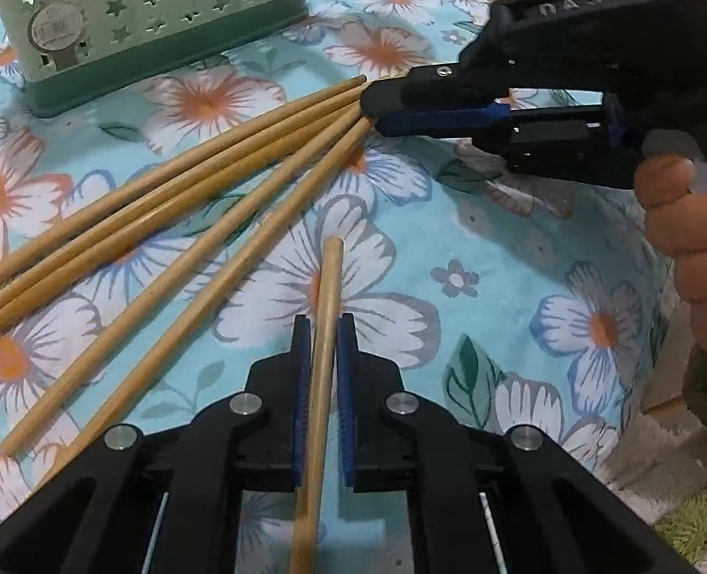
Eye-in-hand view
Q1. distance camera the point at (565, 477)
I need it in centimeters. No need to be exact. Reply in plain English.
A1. 6cm.

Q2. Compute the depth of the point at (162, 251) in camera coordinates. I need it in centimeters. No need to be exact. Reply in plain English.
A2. Roughly 13cm.

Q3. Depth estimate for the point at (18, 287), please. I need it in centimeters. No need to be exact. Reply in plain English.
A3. Its depth is about 11cm.

